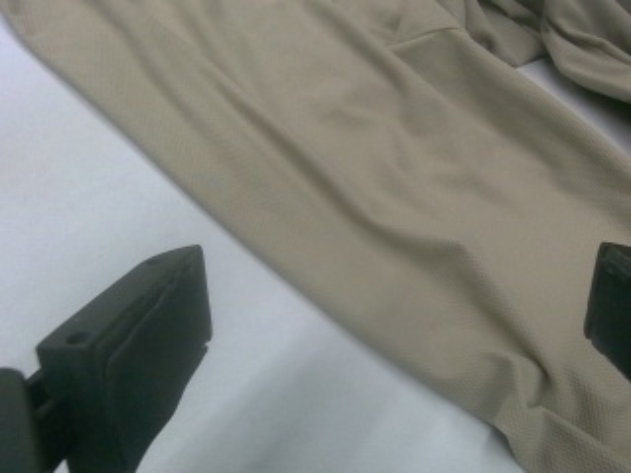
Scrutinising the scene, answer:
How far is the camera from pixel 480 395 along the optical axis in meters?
0.140

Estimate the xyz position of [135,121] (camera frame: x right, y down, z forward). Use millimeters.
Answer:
(-80, -52, 200)

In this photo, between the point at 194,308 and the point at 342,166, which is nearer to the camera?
the point at 194,308

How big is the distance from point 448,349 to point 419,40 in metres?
0.176

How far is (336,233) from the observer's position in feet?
0.567

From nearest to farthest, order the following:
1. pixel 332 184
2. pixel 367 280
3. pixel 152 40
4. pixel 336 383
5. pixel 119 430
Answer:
pixel 119 430 → pixel 336 383 → pixel 367 280 → pixel 332 184 → pixel 152 40

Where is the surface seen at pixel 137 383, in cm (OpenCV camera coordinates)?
(-2.7, 2.3, 6.8)

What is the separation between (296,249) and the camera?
0.167m

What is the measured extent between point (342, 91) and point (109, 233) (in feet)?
0.424

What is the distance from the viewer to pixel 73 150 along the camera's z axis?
18.8 cm

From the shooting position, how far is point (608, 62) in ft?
0.823

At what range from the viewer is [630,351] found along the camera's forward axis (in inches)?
3.08

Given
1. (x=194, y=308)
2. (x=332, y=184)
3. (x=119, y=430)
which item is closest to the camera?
(x=119, y=430)

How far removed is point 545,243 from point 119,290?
16.8 centimetres

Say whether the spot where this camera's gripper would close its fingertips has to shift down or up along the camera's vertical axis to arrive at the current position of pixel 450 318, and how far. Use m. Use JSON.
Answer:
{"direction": "down", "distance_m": 0.023}

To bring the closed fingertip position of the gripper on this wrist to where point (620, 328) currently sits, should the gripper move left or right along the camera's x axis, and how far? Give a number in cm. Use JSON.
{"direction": "right", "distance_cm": 4.1}

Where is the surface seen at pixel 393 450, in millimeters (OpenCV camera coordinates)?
(24, 66, 129)

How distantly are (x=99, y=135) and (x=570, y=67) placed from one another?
262 millimetres

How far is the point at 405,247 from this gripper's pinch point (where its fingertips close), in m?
0.062

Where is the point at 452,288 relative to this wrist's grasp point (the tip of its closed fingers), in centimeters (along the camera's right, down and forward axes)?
(3.3, 1.3, 5.0)

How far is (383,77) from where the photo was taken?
229 millimetres

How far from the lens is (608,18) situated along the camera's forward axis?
0.255 m

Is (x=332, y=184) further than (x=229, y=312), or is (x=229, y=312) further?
(x=332, y=184)

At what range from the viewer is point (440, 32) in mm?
237

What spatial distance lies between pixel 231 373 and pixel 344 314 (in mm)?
43

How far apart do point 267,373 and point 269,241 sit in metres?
0.051

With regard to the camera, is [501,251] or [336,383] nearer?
[336,383]
